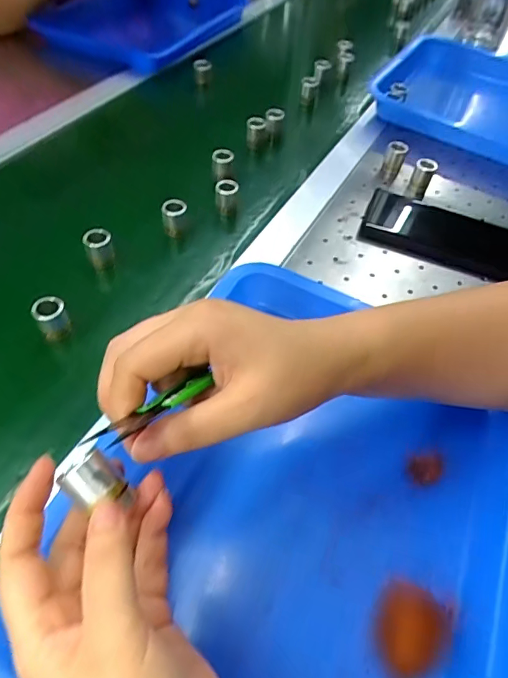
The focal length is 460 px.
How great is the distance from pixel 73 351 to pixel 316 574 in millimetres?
267

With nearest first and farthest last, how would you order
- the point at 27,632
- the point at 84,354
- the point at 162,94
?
1. the point at 27,632
2. the point at 84,354
3. the point at 162,94

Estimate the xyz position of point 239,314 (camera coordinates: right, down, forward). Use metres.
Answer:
(-0.007, -0.011, 0.215)

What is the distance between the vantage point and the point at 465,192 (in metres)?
0.550

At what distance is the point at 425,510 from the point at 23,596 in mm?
235

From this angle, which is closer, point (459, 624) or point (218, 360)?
point (218, 360)

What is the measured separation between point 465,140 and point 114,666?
67.0 centimetres

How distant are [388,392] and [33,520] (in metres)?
0.199

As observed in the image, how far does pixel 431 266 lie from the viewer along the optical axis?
0.464 meters

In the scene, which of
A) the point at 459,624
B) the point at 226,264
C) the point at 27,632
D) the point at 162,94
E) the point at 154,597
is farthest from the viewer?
the point at 162,94

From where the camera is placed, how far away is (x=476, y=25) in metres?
0.889

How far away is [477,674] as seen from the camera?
248 mm

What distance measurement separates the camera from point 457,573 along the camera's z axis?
0.276 meters

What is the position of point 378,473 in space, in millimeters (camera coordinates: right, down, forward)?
(86, 92, 315)

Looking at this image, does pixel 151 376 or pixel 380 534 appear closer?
pixel 151 376

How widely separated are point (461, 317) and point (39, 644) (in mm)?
269

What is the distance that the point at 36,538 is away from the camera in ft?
0.650

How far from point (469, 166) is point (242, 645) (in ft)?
1.895

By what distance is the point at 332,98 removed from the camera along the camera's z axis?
74.7 cm

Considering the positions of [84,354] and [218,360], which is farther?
[84,354]

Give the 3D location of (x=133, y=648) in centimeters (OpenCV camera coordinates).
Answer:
(-4.3, 11.0, 16.3)

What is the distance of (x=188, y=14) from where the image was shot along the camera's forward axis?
2.894 ft

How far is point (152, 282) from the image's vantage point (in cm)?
42.8
